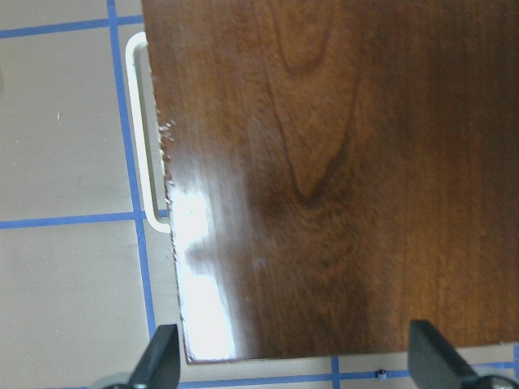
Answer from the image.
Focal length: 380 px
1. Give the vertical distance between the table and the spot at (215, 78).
About 0.0cm.
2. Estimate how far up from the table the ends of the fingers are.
About 11.8cm.
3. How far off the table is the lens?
About 26.8cm.
